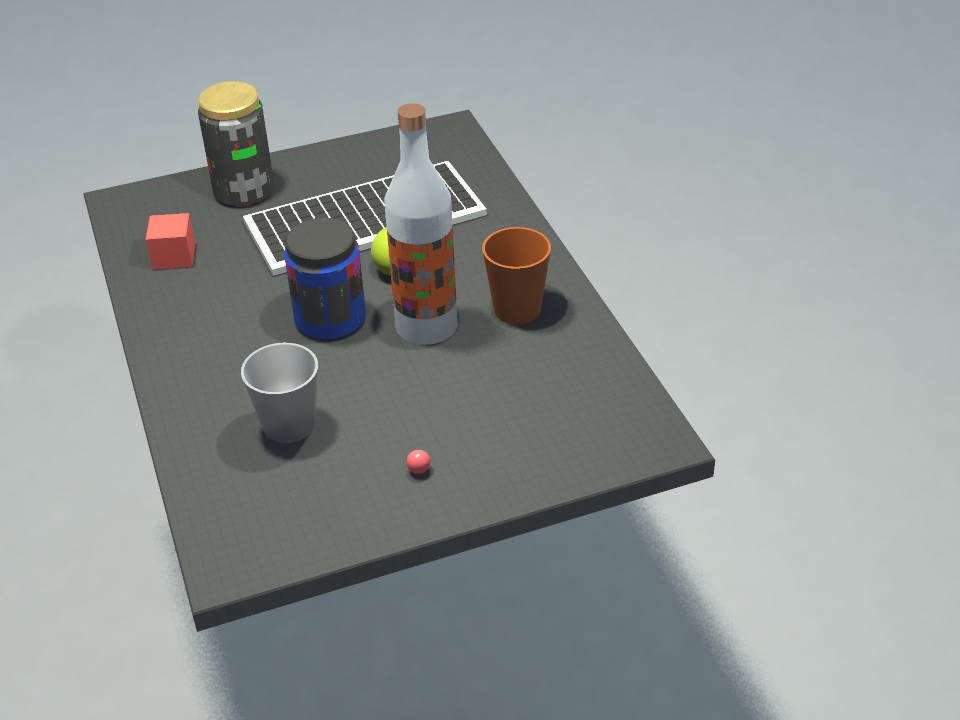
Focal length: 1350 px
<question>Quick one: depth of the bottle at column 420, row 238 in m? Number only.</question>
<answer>1.52</answer>
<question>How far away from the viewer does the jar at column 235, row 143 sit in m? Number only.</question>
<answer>1.78</answer>
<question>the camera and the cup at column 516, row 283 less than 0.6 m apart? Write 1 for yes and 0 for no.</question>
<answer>0</answer>
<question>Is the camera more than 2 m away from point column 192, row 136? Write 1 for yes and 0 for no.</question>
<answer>1</answer>
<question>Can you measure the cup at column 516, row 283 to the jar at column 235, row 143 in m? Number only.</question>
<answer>0.45</answer>
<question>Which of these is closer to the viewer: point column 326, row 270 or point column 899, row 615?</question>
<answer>point column 326, row 270</answer>
